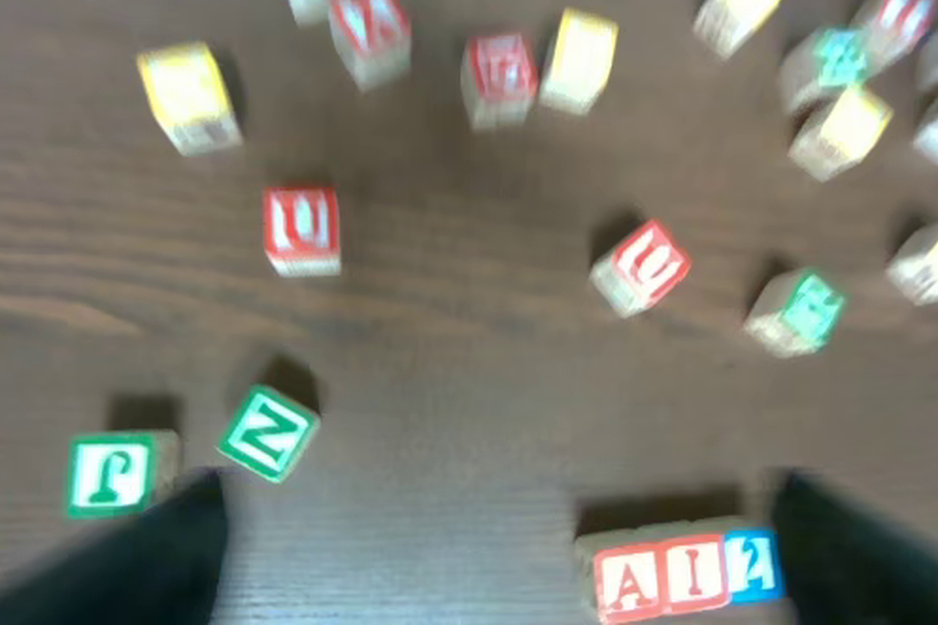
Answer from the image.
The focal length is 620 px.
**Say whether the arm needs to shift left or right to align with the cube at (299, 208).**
Left

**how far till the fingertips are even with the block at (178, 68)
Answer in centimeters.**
21 cm

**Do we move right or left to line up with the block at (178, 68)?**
Left

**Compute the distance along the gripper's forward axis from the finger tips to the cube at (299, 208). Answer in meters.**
0.18 m

